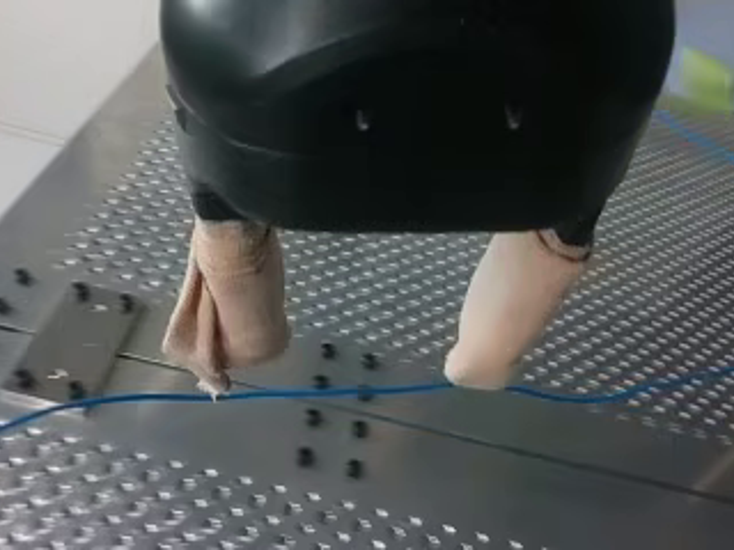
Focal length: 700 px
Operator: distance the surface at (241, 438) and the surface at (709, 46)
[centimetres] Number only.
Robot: 97.6
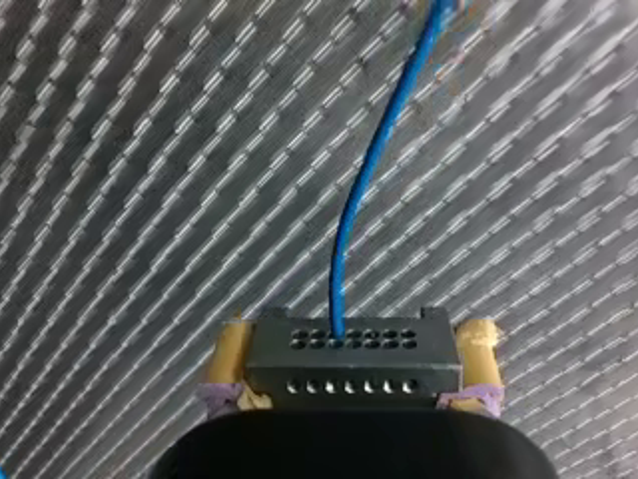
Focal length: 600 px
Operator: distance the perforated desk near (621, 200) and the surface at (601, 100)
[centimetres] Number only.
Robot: 5.1
